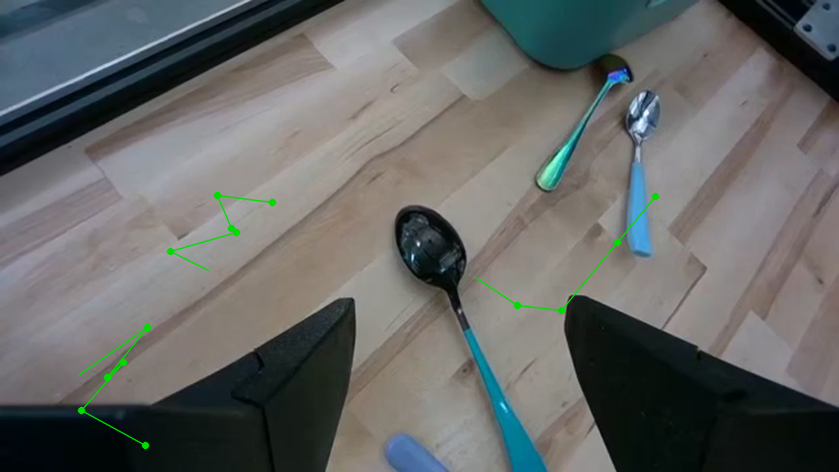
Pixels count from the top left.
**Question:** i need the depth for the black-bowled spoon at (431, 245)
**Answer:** ~277 mm

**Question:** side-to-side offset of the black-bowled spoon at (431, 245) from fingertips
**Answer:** 5 mm left

